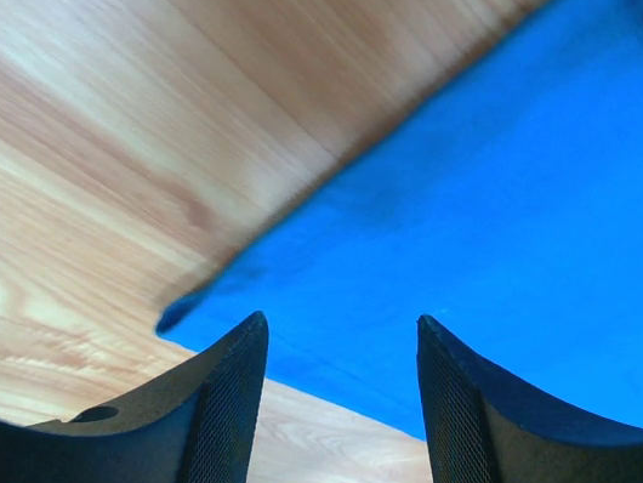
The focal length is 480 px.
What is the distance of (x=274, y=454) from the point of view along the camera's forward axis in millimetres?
273

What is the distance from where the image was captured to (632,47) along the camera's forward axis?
0.380 ft

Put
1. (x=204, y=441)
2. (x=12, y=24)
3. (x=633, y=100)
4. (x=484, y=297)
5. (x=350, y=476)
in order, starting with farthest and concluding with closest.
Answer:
(x=350, y=476)
(x=484, y=297)
(x=633, y=100)
(x=12, y=24)
(x=204, y=441)

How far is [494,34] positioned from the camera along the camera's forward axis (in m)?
0.11

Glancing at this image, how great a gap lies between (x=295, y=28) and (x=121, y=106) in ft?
0.15

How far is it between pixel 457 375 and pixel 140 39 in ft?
0.33

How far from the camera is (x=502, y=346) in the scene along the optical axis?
0.698 feet

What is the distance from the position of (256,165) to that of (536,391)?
9.0 centimetres

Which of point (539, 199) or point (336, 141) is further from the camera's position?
point (539, 199)

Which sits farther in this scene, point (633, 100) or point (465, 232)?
point (465, 232)

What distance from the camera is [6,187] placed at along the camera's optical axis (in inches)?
5.15

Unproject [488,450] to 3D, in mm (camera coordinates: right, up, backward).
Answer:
(27, -34, -74)

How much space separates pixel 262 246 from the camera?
15.5cm

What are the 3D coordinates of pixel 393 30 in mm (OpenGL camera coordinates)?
(17, 49, -111)

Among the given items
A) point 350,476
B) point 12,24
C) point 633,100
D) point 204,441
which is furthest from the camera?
point 350,476

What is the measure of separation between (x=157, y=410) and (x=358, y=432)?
212mm

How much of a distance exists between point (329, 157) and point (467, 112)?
0.04m

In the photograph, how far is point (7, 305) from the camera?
163mm

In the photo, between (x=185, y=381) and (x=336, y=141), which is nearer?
(x=185, y=381)

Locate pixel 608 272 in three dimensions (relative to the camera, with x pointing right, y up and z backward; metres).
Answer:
(0.113, -0.012, -0.179)

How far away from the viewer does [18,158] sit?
0.12 meters

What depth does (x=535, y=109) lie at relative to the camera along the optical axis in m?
0.13

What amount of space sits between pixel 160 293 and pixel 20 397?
0.10 metres
